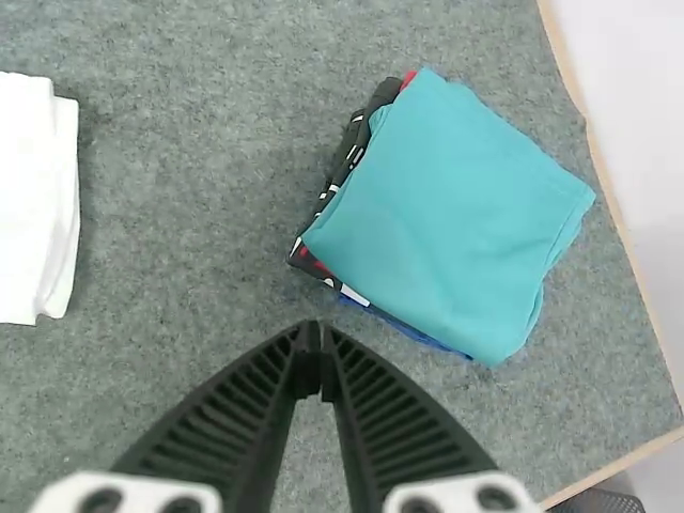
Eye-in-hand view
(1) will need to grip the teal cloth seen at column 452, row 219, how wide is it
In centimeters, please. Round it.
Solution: 14 centimeters.
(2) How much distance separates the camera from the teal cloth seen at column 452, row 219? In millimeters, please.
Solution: 304 millimeters.
